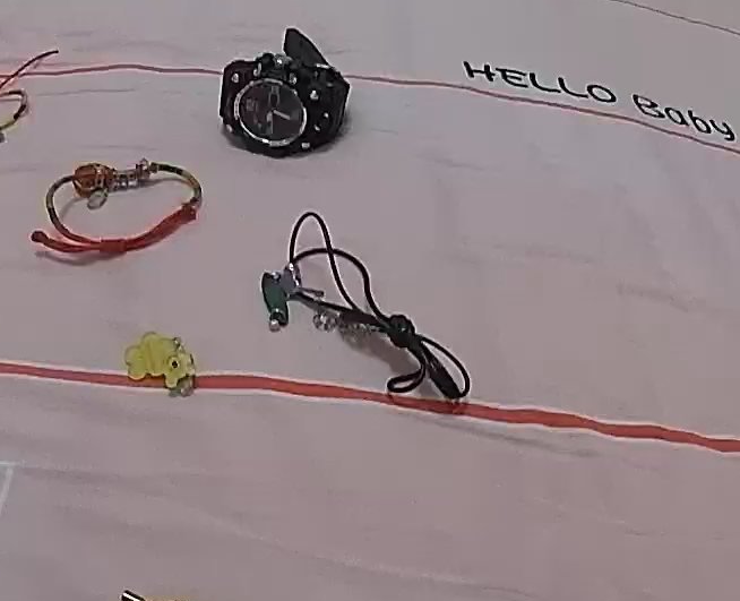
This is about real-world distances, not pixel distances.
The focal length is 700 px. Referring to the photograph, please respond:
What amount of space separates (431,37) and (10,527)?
40.8 centimetres

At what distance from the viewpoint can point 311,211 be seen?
0.318 m

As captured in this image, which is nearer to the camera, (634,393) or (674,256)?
(634,393)

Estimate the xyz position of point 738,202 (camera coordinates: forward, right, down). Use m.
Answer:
(0.379, 0.223, -0.069)

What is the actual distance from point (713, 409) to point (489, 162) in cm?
17.0

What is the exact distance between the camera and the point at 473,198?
336 mm

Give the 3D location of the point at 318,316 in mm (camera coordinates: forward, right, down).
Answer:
(269, -20, 6)

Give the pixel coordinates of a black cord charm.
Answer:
(356,310)

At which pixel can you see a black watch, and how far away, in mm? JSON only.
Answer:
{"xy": [283, 96], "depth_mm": 343}

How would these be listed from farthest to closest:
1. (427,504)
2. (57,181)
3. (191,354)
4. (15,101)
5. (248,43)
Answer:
1. (248,43)
2. (15,101)
3. (57,181)
4. (191,354)
5. (427,504)

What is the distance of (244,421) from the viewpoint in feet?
0.765

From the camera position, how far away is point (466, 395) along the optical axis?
0.811 ft

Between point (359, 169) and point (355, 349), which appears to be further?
point (359, 169)

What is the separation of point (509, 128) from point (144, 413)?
0.264 meters

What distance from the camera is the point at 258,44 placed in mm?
445

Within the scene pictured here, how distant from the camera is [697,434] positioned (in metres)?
0.250

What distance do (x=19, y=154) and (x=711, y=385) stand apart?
0.360 metres

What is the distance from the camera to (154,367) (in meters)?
0.245

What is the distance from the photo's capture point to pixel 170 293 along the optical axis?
0.274 m
